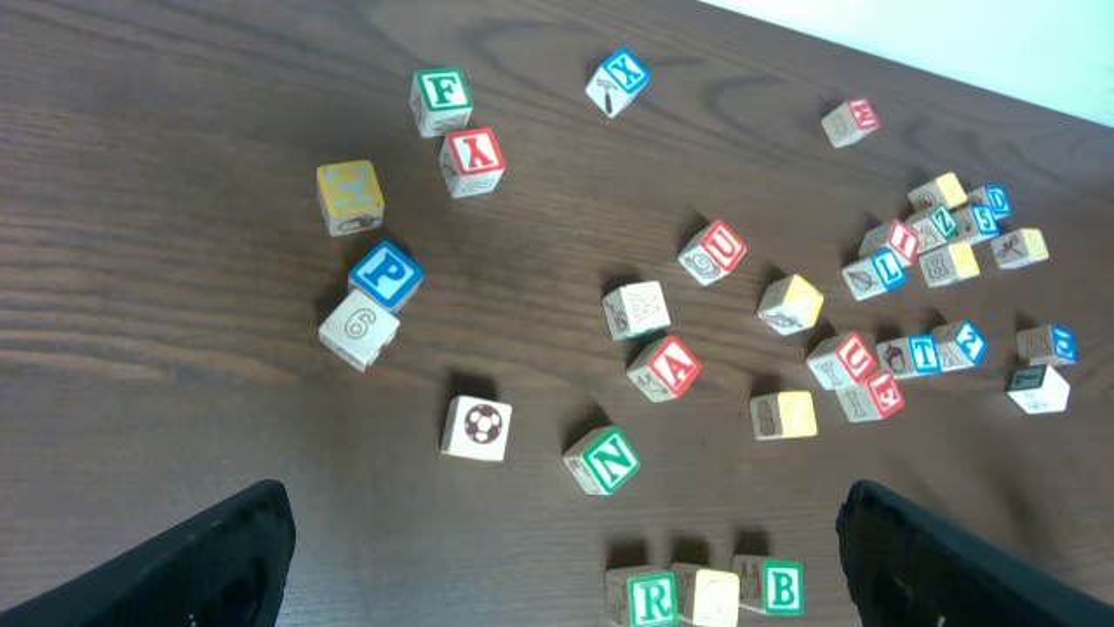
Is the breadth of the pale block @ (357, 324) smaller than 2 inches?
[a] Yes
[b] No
a
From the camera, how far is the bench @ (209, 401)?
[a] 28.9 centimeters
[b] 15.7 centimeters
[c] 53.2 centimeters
a
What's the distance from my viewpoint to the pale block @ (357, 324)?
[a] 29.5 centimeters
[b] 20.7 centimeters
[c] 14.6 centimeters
a
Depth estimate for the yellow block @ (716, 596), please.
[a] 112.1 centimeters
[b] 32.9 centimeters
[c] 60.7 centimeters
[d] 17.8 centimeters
b
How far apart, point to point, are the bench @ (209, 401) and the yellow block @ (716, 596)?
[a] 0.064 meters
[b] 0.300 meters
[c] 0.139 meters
b
